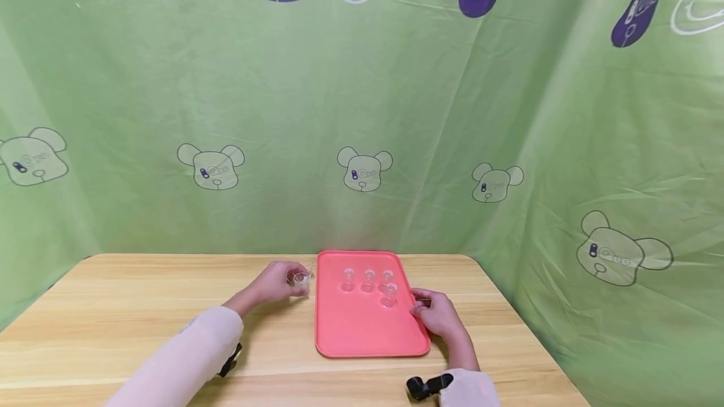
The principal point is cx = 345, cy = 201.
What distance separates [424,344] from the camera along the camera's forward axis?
1.720 feet

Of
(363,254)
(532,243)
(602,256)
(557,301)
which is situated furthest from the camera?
(363,254)

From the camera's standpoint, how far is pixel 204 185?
0.582 m

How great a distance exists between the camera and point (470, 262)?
2.525 feet

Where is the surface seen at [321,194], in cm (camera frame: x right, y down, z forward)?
(-5.6, -1.9, 63.9)

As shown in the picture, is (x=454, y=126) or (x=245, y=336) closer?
(x=245, y=336)

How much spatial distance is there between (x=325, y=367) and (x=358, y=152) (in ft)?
1.491

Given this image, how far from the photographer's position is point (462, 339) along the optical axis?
0.460m

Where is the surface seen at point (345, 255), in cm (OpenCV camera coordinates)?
(0.1, 15.9, 73.4)

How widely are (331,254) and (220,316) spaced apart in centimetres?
36.5

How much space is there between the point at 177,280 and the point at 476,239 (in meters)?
0.768

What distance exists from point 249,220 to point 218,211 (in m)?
0.072

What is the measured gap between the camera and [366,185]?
63.2 centimetres

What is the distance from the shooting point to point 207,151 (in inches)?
21.24

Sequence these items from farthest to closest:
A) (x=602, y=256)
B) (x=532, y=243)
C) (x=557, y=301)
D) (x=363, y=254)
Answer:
(x=363, y=254) > (x=532, y=243) > (x=557, y=301) > (x=602, y=256)

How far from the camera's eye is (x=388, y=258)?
0.732m

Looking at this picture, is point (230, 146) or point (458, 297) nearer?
point (230, 146)

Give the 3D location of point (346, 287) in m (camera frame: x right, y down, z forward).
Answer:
(0.002, 0.222, 0.638)

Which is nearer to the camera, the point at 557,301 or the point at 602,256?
the point at 602,256

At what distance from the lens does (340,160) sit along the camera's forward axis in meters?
0.593

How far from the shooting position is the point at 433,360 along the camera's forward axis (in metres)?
0.502

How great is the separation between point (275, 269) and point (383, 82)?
0.450 m

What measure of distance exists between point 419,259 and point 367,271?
0.666ft
